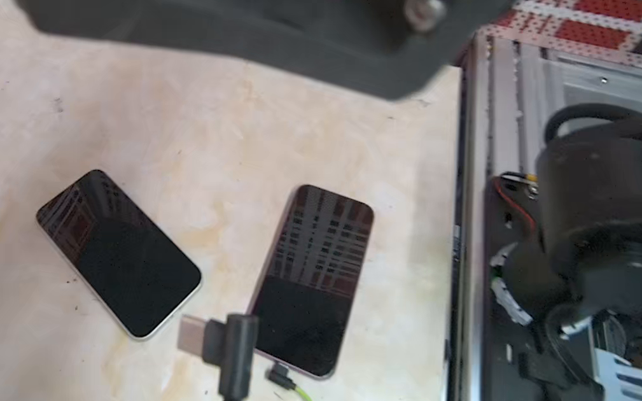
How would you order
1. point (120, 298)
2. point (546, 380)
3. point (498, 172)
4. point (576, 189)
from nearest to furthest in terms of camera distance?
point (576, 189) < point (120, 298) < point (546, 380) < point (498, 172)

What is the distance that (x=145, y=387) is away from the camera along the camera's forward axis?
0.29 m

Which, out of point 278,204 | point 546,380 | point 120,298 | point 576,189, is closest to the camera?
point 576,189

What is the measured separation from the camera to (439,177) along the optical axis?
43.9 centimetres

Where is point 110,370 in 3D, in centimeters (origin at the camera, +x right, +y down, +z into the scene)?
(-15.2, 11.5, 28.6)

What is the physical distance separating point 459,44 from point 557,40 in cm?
55.0

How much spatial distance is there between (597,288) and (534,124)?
24.8 centimetres

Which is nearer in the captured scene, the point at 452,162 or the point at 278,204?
the point at 278,204

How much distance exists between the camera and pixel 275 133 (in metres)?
0.43

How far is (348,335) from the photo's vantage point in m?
0.34

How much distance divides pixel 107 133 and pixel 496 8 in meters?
0.40

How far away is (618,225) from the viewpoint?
0.857 feet

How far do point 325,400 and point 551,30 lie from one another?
470 millimetres

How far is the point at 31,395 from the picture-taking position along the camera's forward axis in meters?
0.27

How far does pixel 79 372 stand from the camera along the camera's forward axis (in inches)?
11.05

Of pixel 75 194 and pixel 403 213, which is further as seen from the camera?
pixel 403 213

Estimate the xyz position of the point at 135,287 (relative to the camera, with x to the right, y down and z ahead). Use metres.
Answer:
(-0.146, 0.064, 0.316)

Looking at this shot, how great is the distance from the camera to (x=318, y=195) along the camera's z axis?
393 millimetres

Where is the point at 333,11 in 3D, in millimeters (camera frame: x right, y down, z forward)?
(1, -34, 84)

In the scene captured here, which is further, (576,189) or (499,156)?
(499,156)

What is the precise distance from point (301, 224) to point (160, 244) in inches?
4.77

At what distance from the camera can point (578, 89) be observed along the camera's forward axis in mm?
543

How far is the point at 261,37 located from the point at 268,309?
0.918 feet
